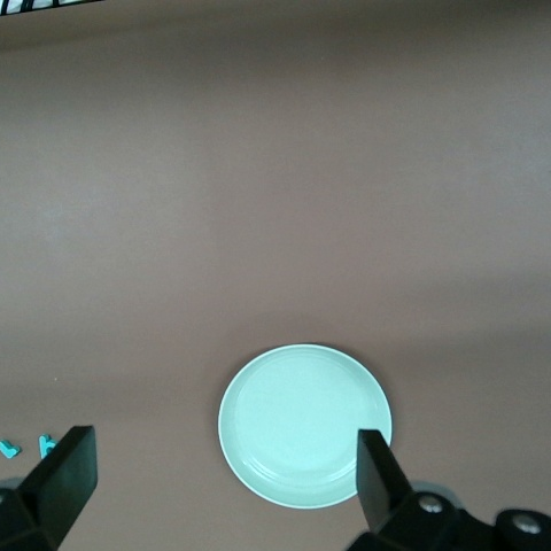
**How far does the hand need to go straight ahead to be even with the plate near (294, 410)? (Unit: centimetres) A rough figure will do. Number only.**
35

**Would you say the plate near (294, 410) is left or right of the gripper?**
right

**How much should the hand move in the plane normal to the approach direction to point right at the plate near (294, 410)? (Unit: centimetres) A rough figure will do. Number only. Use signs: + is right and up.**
5, -14

